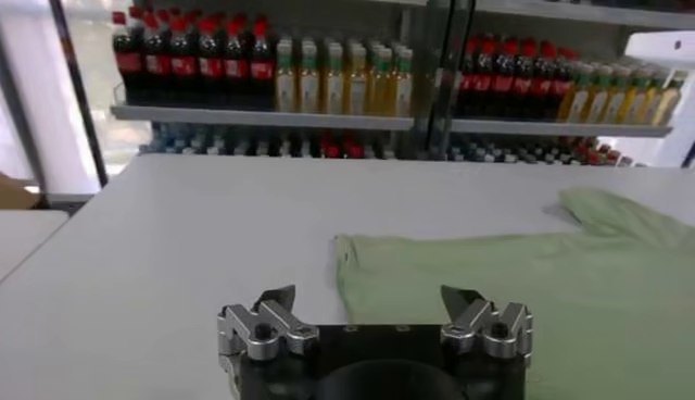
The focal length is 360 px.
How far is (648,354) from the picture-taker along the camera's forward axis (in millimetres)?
299

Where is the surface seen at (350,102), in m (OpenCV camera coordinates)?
(0.008, -0.319, 1.110)

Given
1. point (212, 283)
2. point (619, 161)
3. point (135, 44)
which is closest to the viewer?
point (212, 283)

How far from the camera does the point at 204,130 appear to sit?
49.26 inches

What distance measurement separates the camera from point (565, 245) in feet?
1.436

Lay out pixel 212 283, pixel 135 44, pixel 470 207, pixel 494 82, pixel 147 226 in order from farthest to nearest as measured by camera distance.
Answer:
pixel 494 82 > pixel 135 44 > pixel 470 207 > pixel 147 226 > pixel 212 283

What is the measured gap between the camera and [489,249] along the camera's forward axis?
1.372ft

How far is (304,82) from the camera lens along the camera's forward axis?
106.2 cm

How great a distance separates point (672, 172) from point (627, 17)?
2.295 ft

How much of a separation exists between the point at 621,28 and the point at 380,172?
157.1cm

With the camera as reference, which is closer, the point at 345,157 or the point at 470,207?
the point at 470,207

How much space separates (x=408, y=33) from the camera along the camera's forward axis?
3.987 feet

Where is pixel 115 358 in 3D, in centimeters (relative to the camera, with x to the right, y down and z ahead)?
(-16.9, 11.1, 25.8)

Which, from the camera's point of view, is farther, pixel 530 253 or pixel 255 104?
pixel 255 104

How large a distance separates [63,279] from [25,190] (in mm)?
1927

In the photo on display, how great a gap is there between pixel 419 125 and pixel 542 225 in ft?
2.307

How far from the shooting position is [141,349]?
0.874 ft

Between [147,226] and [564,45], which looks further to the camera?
[564,45]

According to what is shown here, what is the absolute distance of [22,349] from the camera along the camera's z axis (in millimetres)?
258

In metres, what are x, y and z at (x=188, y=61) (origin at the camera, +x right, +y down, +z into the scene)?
(-0.442, -0.400, 0.988)

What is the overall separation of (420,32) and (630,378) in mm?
1062

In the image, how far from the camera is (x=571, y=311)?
1.114ft

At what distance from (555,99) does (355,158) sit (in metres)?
0.712
